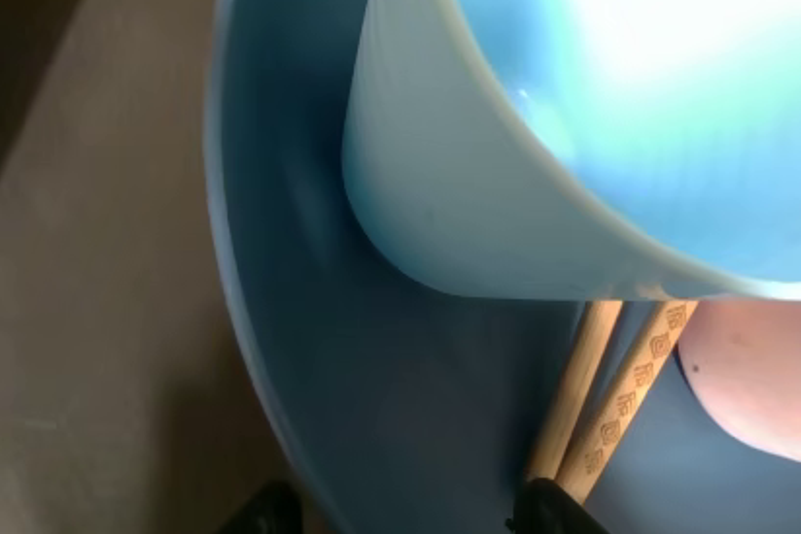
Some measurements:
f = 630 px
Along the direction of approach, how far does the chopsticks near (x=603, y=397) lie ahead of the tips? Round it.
0.04 m.
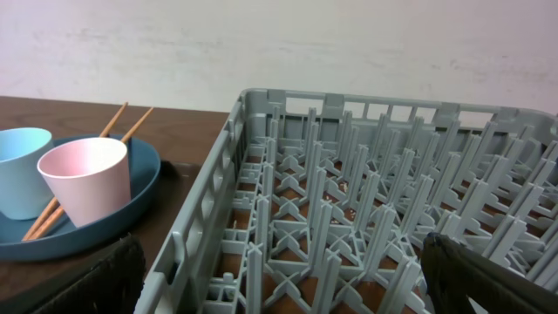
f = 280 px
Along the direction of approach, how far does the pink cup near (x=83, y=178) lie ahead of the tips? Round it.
0.15 m.
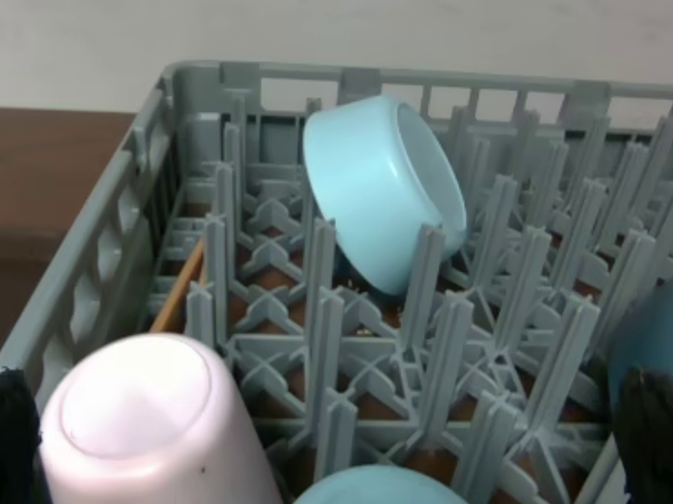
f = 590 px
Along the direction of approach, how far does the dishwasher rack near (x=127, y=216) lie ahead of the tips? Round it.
0.21 m.
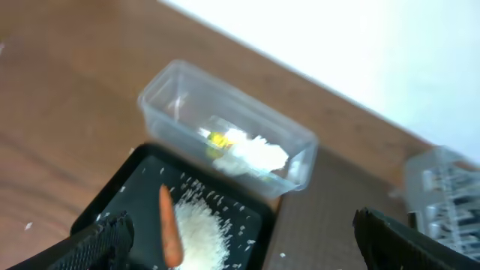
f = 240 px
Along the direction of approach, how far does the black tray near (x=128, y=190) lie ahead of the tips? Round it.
0.26 m.
